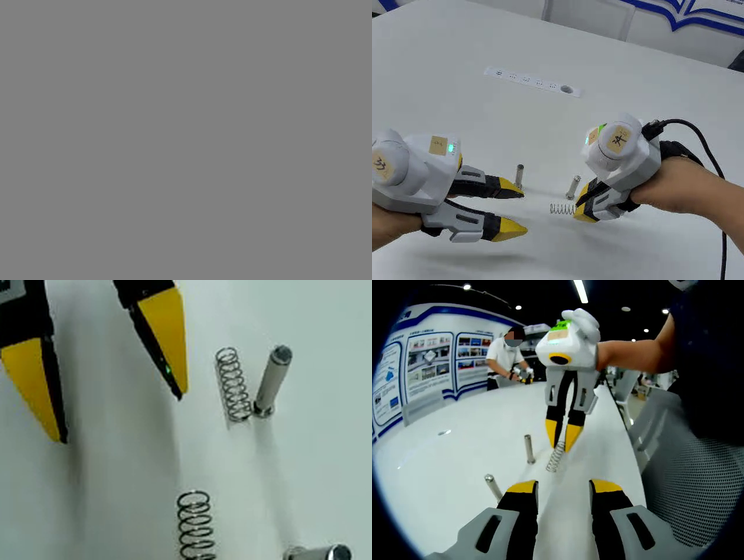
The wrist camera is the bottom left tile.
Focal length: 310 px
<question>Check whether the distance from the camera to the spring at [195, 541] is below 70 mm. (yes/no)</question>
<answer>no</answer>
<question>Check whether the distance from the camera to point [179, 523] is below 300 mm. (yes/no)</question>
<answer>yes</answer>
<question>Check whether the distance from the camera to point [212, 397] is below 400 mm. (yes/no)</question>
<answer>yes</answer>
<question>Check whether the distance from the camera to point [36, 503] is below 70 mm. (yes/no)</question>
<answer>no</answer>
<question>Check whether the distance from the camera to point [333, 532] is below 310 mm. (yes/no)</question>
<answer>yes</answer>
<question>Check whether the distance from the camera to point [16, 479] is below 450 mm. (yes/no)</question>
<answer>yes</answer>
